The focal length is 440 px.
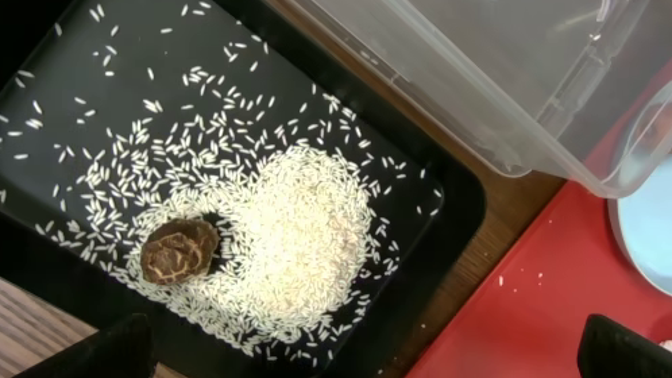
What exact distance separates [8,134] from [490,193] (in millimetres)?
295

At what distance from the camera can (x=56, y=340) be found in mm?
270

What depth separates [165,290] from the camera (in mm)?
273

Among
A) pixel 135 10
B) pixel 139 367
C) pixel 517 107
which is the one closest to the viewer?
pixel 139 367

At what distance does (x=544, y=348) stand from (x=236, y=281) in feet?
0.781

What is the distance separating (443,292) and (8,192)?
0.893ft

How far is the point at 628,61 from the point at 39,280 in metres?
0.401

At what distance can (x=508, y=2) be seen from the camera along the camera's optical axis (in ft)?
0.944

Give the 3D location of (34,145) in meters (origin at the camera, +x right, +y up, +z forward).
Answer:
(-0.165, 0.024, 0.252)

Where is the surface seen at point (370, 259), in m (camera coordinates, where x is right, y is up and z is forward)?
(0.024, -0.047, 0.294)

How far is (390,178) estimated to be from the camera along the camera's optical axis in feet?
0.948

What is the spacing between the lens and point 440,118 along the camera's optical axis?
0.289 m

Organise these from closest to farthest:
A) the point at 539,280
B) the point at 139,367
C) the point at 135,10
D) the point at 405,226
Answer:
the point at 139,367
the point at 135,10
the point at 405,226
the point at 539,280

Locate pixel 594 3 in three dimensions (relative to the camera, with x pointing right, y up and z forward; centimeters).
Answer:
(18.6, 13.4, 29.7)

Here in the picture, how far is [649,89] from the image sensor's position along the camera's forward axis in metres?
0.312

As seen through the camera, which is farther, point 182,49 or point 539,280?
point 539,280

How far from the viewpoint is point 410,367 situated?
12.32 inches

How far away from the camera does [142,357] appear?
9.5cm

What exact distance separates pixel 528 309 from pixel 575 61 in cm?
18.7

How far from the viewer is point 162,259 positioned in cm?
24.7

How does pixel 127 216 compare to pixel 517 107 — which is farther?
pixel 127 216

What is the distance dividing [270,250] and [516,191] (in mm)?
179

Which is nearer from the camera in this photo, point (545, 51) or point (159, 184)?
point (159, 184)
